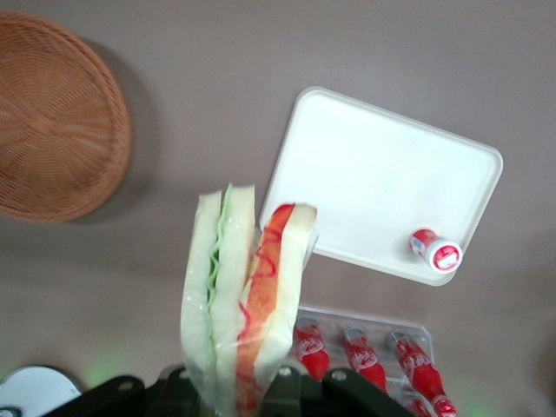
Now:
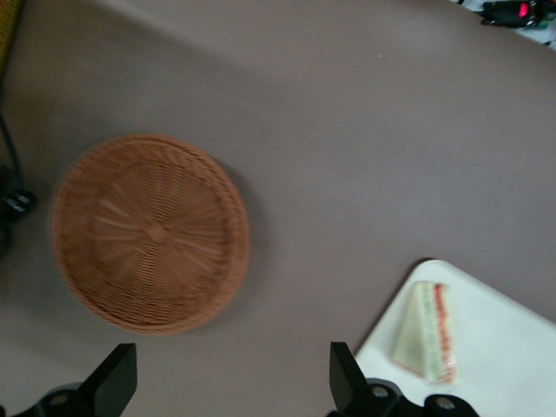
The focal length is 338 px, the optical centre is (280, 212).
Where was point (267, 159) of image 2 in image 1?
[126, 26]
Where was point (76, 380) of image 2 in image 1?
[18, 293]
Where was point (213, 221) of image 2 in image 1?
[91, 101]
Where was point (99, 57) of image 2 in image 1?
out of view
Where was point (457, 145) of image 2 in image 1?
out of view
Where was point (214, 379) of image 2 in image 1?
[144, 258]
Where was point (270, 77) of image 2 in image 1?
out of view
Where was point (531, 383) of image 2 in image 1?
[423, 188]
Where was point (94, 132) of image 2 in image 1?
out of view
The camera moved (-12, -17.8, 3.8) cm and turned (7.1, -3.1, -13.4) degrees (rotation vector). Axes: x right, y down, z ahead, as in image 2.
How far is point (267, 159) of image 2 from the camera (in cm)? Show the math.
In image 1: (126, 26)
Lens distortion: small
With the camera's turn undone = (126, 26) rotated by (-7.1, 3.1, 13.4) degrees = (195, 54)
Shift in y = 54 − 159 = -105 px
Pixels from centre = 54 − 212 = -158 px
Depth = (focal length × move down − pixels from centre × move ahead) / shift = (338 × (-17.8) − (-158) × 3.8) / (-105) = (-6016.4 − (-600.4)) / (-105) = -5416 / (-105) = 51.6 cm
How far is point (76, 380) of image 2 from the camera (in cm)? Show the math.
In image 1: (18, 293)
Lens distortion: small
With the camera's turn undone = (18, 293) rotated by (-7.1, 3.1, 13.4) degrees = (24, 273)
Shift in y = 273 − 380 = -107 px
Pixels from centre = 273 − 212 = 61 px
Depth = (focal length × move down − pixels from centre × move ahead) / shift = (338 × (-17.8) − 61 × 3.8) / (-107) = (-6016.4 − 231.8) / (-107) = -6248.2 / (-107) = 58.4 cm
